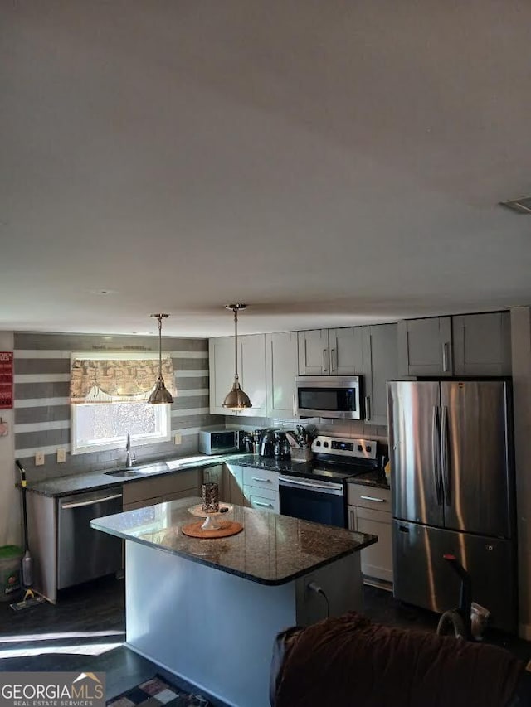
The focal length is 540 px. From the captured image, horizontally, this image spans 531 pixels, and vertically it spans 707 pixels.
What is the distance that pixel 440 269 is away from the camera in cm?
210

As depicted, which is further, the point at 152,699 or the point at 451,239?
the point at 152,699

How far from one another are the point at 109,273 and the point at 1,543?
344 centimetres

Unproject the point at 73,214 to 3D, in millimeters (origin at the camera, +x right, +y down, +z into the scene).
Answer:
(-474, -344, 1319)

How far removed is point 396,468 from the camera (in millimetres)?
4059

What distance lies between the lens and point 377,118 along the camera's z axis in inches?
33.3

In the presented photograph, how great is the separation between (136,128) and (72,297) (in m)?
1.96

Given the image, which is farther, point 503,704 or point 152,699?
point 152,699

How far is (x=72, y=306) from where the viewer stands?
3025 mm

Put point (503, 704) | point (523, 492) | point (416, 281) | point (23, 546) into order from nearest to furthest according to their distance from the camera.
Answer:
1. point (503, 704)
2. point (416, 281)
3. point (523, 492)
4. point (23, 546)

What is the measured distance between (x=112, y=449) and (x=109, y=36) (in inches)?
197

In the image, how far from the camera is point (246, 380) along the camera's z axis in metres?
5.85

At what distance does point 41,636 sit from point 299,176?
12.6 feet

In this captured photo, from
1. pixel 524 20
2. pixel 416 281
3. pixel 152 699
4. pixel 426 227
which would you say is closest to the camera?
pixel 524 20

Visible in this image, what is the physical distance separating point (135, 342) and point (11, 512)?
1.95 m

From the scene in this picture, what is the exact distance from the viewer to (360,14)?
1.95ft

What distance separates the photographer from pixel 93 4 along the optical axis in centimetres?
58

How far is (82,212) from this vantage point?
4.29ft

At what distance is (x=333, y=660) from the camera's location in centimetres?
144

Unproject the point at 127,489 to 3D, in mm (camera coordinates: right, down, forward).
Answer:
(-1223, 1205, 4738)

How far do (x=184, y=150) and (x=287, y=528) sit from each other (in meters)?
2.74

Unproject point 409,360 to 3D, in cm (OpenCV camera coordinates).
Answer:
(114, 5, 424)

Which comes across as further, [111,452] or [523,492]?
[111,452]
